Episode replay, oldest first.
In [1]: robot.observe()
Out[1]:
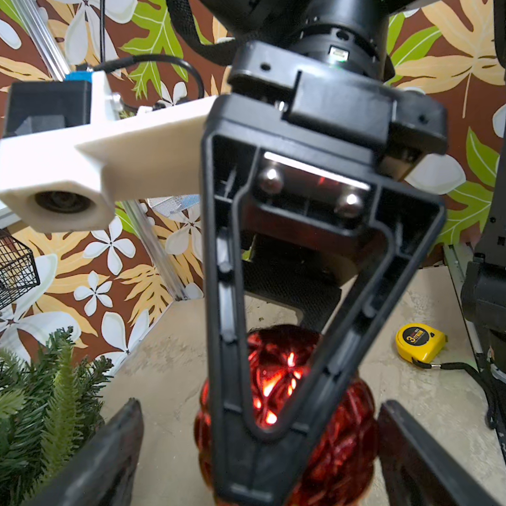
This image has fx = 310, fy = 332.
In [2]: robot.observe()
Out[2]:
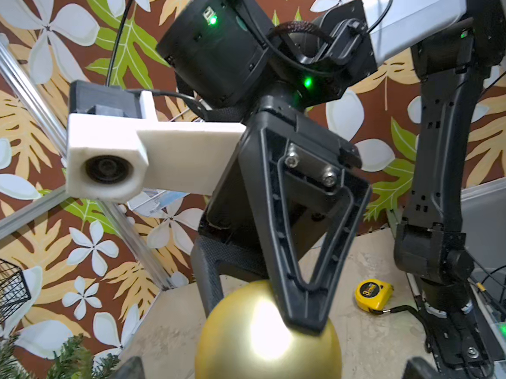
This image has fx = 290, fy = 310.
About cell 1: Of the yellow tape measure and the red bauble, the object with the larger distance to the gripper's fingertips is the yellow tape measure.
